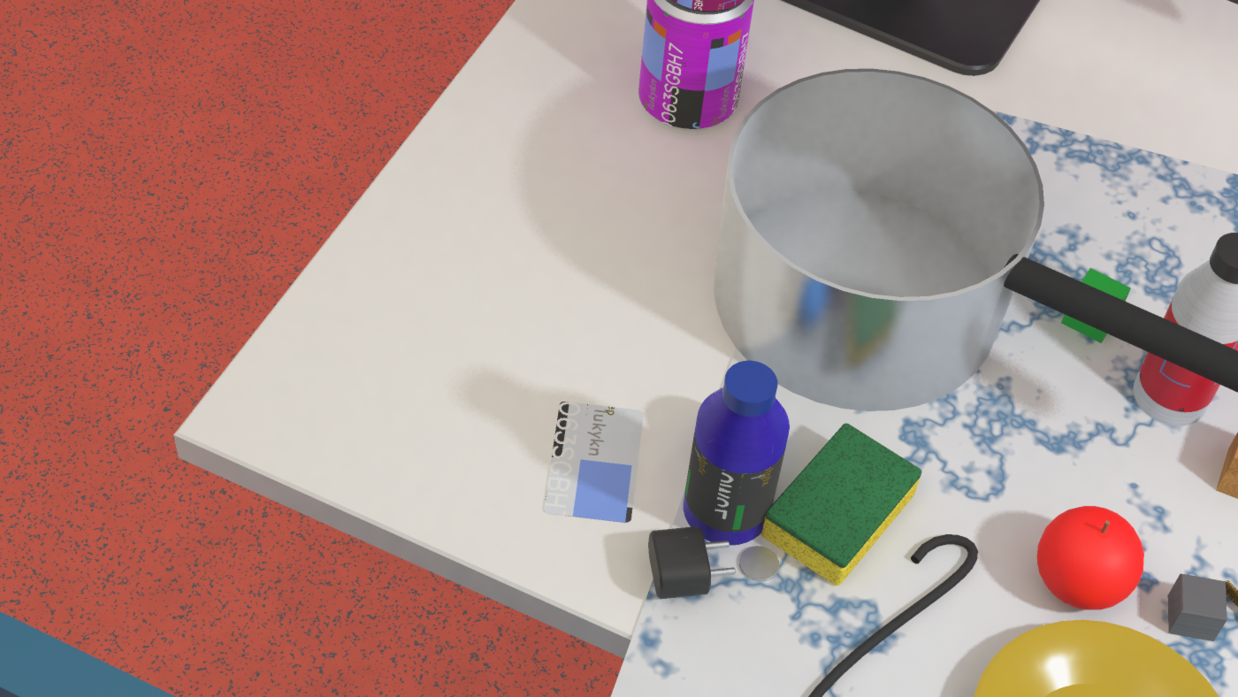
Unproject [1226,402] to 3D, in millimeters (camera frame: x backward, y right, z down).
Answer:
(-1223, 399, 35)

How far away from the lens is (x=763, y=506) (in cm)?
110.8

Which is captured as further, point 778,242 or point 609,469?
point 778,242

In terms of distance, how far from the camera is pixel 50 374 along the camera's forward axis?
6.664 feet

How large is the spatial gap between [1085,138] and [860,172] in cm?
18.9

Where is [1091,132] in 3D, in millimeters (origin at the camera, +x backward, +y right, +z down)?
(-1374, 349, -160)

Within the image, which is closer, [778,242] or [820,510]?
[820,510]

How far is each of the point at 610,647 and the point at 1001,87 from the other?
55.8 cm

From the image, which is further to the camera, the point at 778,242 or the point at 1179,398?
the point at 778,242

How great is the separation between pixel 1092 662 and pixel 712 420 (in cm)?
26.5

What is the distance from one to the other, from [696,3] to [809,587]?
1.331 feet

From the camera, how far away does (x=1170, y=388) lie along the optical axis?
3.883 feet

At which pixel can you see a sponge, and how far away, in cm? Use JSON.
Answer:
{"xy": [841, 503], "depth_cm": 112.1}

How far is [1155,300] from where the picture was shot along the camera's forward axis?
127.4 cm

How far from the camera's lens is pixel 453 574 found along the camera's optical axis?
44.41 inches

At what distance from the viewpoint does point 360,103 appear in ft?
7.604

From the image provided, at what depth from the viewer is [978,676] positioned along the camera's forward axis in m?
1.085

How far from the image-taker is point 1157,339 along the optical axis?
1.084m
